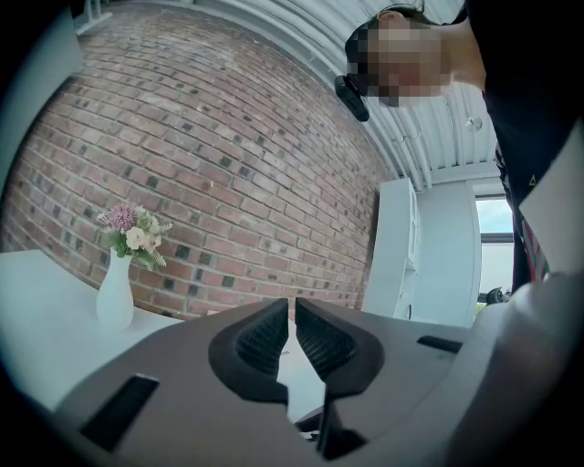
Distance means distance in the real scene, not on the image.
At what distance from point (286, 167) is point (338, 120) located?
0.805 metres

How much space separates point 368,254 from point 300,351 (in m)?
1.021

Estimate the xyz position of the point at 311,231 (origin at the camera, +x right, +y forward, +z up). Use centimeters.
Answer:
(10.6, 71.6, 0.6)

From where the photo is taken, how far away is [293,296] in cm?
64.7

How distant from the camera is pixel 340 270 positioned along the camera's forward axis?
2.860 feet

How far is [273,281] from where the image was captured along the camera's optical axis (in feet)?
1.922

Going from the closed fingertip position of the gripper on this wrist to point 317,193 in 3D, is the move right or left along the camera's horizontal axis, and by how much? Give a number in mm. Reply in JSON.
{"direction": "right", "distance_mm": 135}

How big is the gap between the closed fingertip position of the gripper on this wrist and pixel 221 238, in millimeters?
442

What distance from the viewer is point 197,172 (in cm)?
41.3

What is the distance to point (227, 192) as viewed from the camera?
0.478 m

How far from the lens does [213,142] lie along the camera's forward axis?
0.436 meters

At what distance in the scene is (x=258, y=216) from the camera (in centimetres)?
55.0

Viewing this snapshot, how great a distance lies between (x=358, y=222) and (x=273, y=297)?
0.820 m

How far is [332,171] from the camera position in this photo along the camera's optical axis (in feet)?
2.733

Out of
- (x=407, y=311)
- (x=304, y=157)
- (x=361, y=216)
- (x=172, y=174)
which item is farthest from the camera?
(x=407, y=311)

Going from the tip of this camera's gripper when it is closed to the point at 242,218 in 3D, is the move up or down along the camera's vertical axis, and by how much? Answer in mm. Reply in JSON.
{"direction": "up", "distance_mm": 107}

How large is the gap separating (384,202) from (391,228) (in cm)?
26.5

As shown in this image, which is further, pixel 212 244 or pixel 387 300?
pixel 387 300

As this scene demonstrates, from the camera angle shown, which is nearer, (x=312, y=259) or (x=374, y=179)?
(x=312, y=259)

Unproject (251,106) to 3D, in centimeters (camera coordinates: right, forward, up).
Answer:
(-19.3, 51.4, 61.1)

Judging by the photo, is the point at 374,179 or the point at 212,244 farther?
the point at 374,179

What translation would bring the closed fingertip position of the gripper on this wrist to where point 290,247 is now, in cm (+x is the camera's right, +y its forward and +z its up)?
(-1.1, 52.9, -1.8)

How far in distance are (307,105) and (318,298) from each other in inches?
48.72

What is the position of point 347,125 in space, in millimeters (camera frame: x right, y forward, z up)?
(496, 996, 954)

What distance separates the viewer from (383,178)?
1411 millimetres

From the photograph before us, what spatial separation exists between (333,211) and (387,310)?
31.62 inches

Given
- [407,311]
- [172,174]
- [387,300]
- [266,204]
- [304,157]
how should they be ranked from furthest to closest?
[407,311] → [387,300] → [304,157] → [266,204] → [172,174]
